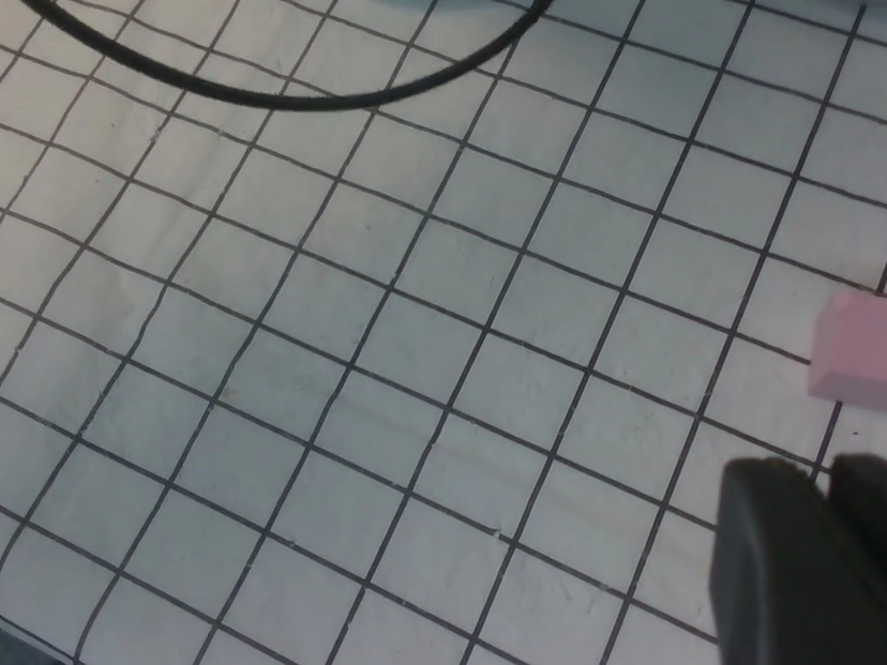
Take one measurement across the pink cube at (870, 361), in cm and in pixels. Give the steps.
Physical size ≈ 4.4 cm
Edge pixels: (863, 406), (882, 298)
Size in the image = sqrt((882 - 863)^2 + (406 - 298)^2) = 110 px
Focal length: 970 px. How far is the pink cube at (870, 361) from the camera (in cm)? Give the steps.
Depth = focal length * physical size / size in the image = 970 * 4.4 / 110 = 38.8 cm
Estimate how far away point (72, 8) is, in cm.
52.6
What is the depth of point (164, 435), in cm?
43.3
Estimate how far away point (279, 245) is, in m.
0.459
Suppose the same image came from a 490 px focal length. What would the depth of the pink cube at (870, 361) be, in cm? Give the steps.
Depth = focal length * physical size / size in the image = 490 * 4.4 / 110 = 19.6 cm
